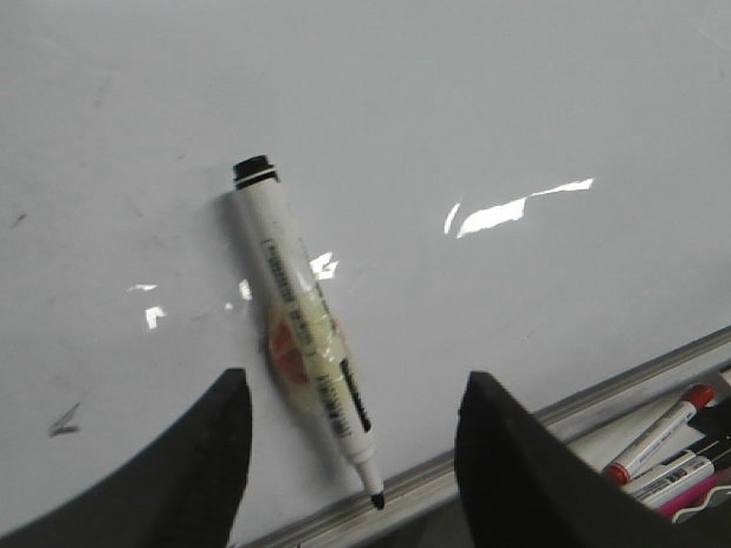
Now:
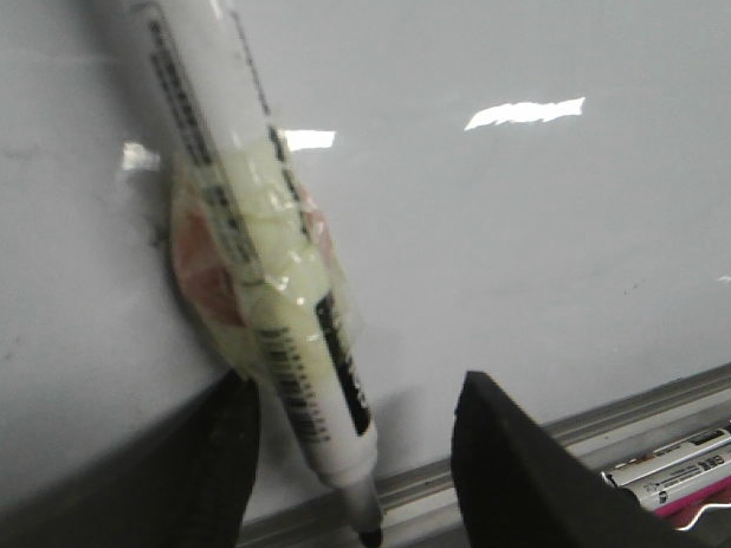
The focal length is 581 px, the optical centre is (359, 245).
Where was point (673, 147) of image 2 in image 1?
[529, 252]
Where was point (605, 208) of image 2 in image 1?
[496, 293]
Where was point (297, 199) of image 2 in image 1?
[328, 313]
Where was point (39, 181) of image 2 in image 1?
[208, 328]
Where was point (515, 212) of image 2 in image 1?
[442, 304]
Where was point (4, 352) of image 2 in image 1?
hidden
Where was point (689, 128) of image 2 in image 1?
[536, 240]
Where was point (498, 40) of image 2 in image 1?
[413, 219]
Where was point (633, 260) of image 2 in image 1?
[522, 320]
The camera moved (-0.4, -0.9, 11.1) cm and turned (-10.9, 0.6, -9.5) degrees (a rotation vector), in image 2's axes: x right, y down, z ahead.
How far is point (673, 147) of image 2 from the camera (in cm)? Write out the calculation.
Match in image 1: (529, 252)
Lens distortion: small
Corrected for the turn = (529, 252) rotated by (10.9, -0.6, 9.5) degrees = (530, 169)
Parallax in x = 530 - 673 = -143 px
Pixels from centre = 530 - 359 = 171 px
Depth = (focal length * move right - pixels from centre * move ahead) / parallax = (581 * (-0.4) - 171 * 11.1) / (-143) = (-232.4 - 1898.1) / (-143) = -2130.5 / (-143) = 14.9 cm
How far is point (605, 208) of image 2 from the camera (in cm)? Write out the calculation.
Match in image 1: (496, 293)
Lens distortion: small
Corrected for the turn = (496, 293) rotated by (10.9, -0.6, 9.5) degrees = (489, 204)
Parallax in x = 489 - 605 = -116 px
Pixels from centre = 489 - 359 = 130 px
Depth = (focal length * move right - pixels from centre * move ahead) / parallax = (581 * (-0.4) - 130 * 11.1) / (-116) = (-232.4 - 1443) / (-116) = -1675.4 / (-116) = 14.4 cm
